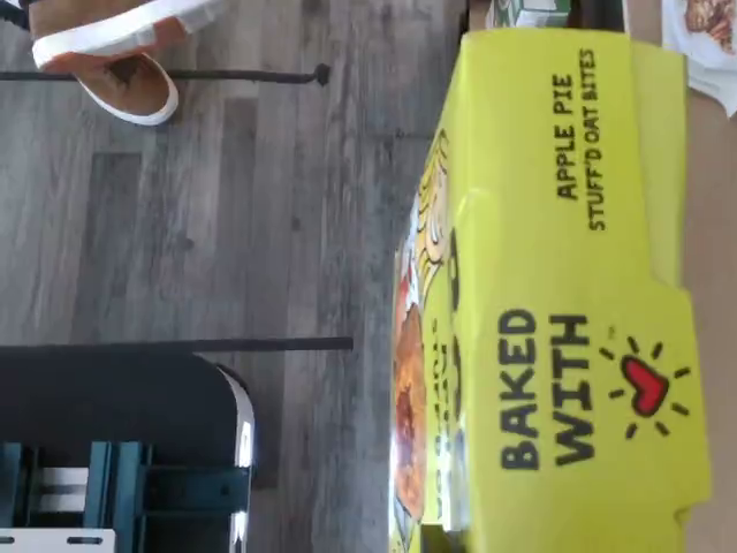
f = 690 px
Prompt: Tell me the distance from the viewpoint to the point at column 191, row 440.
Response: 67.8 cm

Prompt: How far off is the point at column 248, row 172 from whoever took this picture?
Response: 113.5 cm

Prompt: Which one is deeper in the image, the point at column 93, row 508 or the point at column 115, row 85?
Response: the point at column 115, row 85

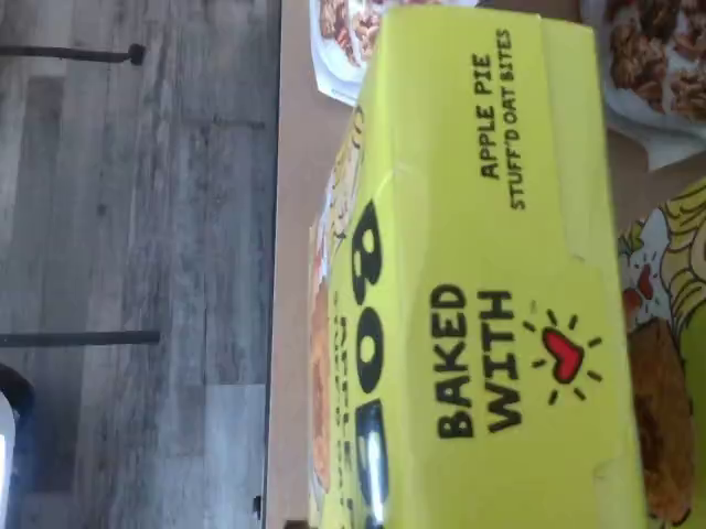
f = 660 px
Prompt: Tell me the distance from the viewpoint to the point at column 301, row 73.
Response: 30.9 cm

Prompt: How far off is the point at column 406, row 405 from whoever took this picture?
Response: 12.3 cm

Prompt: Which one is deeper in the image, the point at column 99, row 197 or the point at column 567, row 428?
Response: the point at column 99, row 197

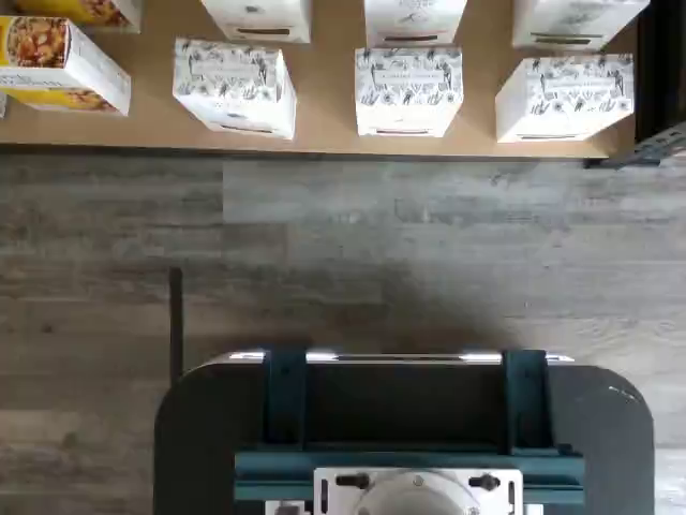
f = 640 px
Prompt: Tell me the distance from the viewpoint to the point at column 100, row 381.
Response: 99.9 cm

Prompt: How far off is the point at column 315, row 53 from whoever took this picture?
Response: 93.2 cm

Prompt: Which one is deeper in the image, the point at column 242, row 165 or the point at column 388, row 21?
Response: the point at column 242, row 165

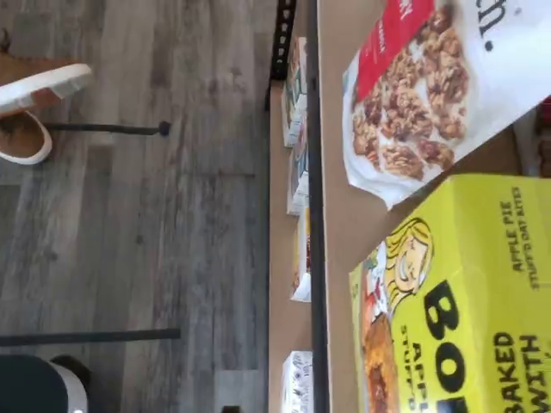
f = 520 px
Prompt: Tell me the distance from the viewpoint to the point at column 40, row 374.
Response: 66.6 cm

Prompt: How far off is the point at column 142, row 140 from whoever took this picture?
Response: 118.3 cm

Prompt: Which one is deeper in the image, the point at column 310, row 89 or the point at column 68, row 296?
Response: the point at column 68, row 296

